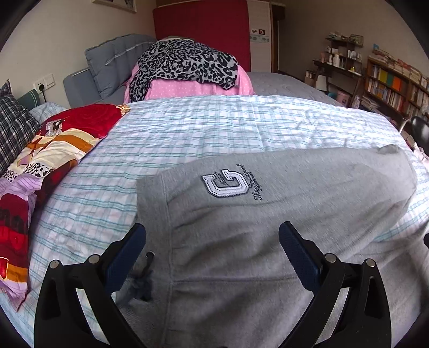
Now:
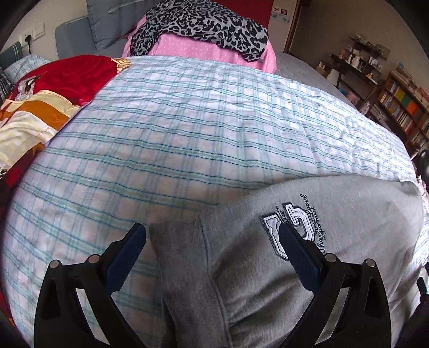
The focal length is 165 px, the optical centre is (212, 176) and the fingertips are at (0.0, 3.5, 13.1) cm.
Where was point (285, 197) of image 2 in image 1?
[222, 166]
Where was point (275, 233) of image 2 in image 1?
[209, 182]
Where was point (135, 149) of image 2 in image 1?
[136, 157]
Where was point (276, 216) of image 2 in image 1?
[212, 175]
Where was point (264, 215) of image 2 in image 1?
[204, 175]
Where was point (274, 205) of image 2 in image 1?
[213, 170]
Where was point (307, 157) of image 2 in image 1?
[254, 145]
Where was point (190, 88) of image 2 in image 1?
[171, 120]
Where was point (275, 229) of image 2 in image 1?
[210, 181]
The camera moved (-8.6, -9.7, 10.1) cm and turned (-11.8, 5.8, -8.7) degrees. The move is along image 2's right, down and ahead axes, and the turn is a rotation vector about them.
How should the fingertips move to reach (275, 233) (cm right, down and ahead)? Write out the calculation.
In image 1: (209, 182)
Lens distortion: small
Corrected for the turn = (209, 182) rotated by (11.8, -5.8, 8.7) degrees = (194, 146)
Shift in y = 146 - 233 = -87 px
Pixels from centre = 146 - 176 = -30 px
Depth = (focal length * move down - pixels from centre * move ahead) / shift = (165 * (-9.7) - (-30) * 10.1) / (-87) = (-1600.5 - (-303)) / (-87) = -1297.5 / (-87) = 14.9 cm
Right of the camera ~ 6.2 cm
Down from the camera ~ 5.6 cm
From the fingertips = (right, down, depth) - fingertips = (6.2, 5.6, 14.9) - (0.0, 3.5, 13.1) = (6.2, 2.1, 1.8) cm
Between the fingers? no
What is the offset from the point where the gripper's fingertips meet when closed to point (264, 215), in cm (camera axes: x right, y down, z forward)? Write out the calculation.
In image 1: (204, 175)
Lens distortion: small
Corrected for the turn = (204, 175) rotated by (11.8, -5.8, 8.7) degrees = (190, 138)
Shift in y = 138 - 215 = -77 px
Pixels from centre = 138 - 176 = -38 px
Depth = (focal length * move down - pixels from centre * move ahead) / shift = (165 * (-9.7) - (-38) * 10.1) / (-77) = (-1600.5 - (-383.8)) / (-77) = -1216.7 / (-77) = 15.8 cm
Right of the camera ~ 5.2 cm
Down from the camera ~ 3.9 cm
From the fingertips = (right, down, depth) - fingertips = (5.2, 3.9, 15.8) - (0.0, 3.5, 13.1) = (5.2, 0.4, 2.7) cm
Between the fingers? no
